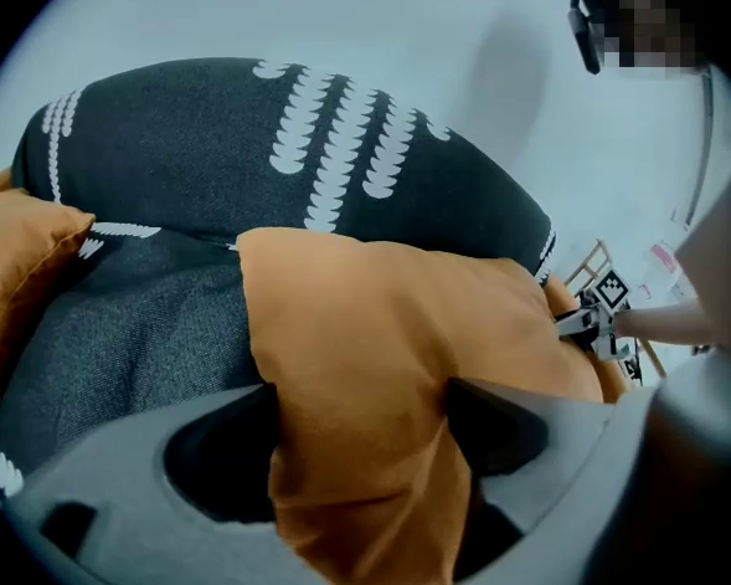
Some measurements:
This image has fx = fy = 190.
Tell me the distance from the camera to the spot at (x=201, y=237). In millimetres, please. approx. 232 mm
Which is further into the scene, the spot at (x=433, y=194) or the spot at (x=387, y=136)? the spot at (x=433, y=194)
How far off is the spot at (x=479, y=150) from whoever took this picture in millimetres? approx. 274 mm
